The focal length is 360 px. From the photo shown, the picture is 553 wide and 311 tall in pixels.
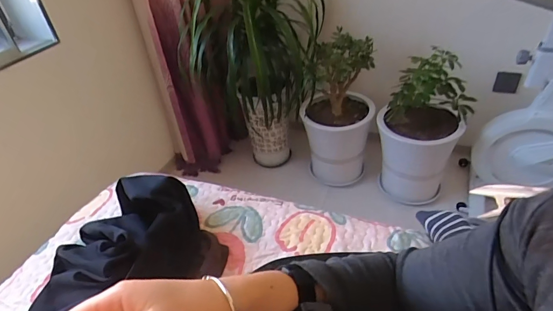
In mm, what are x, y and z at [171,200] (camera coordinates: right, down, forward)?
(-217, 94, 749)

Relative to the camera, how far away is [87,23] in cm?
138.4

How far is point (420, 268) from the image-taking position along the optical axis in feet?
1.156

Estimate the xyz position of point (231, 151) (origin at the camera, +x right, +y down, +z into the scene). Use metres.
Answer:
(-0.249, -0.022, 1.979)

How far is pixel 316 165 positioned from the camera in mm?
1697

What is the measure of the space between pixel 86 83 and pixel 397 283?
1502 millimetres

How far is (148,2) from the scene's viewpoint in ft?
4.405

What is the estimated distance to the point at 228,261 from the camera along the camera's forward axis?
0.739 metres

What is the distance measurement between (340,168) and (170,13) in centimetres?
96.4

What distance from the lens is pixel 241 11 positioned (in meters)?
1.378

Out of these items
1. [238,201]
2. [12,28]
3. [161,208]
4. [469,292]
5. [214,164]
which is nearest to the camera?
[469,292]

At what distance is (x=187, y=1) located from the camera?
1410mm

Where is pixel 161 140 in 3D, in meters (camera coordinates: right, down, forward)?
(-0.565, -0.073, 1.778)

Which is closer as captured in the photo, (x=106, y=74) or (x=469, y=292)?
(x=469, y=292)

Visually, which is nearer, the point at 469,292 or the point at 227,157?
the point at 469,292

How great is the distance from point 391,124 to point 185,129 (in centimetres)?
93.8

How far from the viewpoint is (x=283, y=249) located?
75.4 centimetres

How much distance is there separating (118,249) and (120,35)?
1072mm

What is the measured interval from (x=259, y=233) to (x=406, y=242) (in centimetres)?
31.3

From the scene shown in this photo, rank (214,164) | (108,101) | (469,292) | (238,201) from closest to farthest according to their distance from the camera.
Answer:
(469,292)
(238,201)
(108,101)
(214,164)

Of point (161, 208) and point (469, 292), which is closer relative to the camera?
point (469, 292)

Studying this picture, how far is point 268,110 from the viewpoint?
159.4cm

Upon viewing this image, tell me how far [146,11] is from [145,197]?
3.000ft
